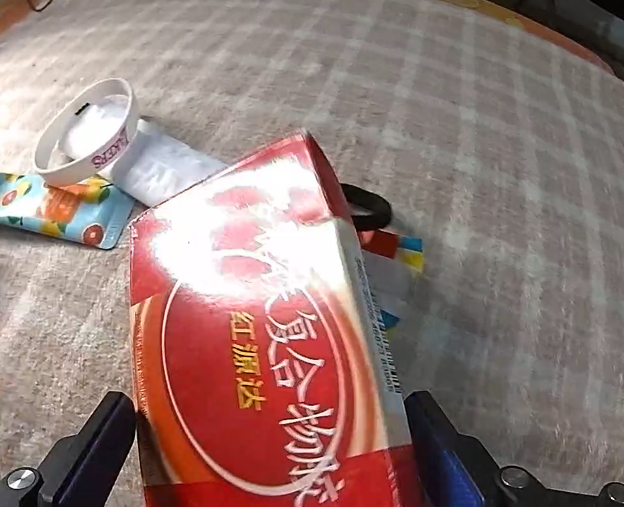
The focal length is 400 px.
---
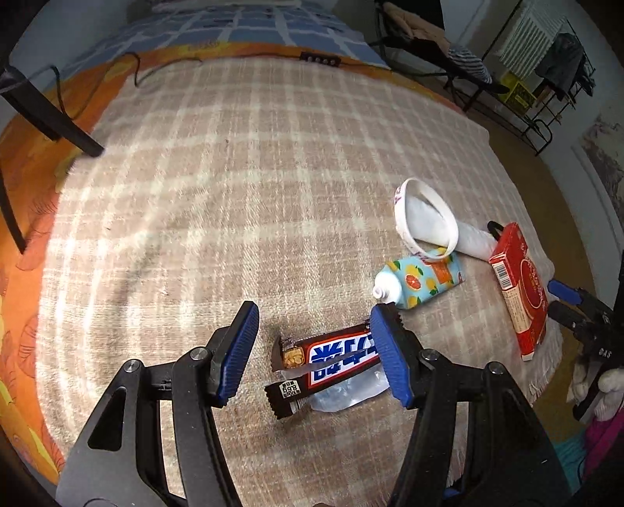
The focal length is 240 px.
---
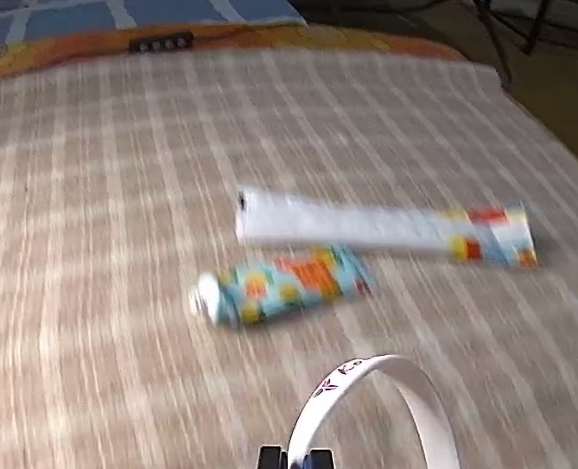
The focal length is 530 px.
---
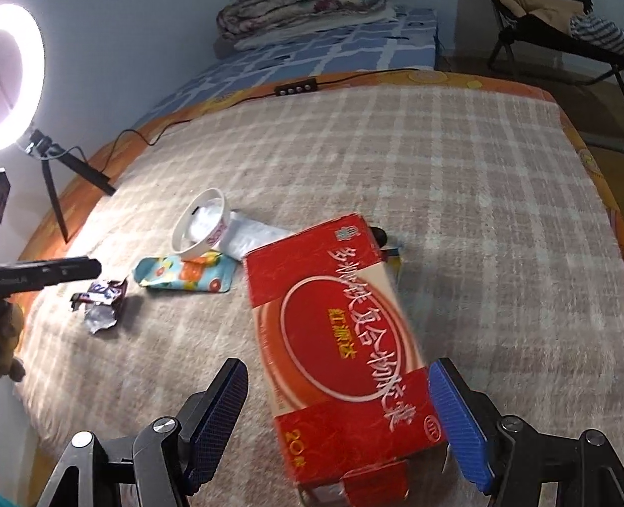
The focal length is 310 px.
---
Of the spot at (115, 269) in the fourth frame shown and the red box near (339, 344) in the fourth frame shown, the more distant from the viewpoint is the spot at (115, 269) in the fourth frame shown.
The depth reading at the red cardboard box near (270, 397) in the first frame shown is 83 millimetres.
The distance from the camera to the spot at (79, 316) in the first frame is 138 millimetres.
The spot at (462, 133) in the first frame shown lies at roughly 206 millimetres from the camera.
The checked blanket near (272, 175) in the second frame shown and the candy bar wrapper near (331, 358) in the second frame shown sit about 134 millimetres from each other.
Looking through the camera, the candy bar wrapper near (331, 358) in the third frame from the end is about 115 millimetres away.
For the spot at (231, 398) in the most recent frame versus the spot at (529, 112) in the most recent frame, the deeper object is the spot at (529, 112) in the most recent frame.
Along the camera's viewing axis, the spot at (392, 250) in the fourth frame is 172 millimetres out.
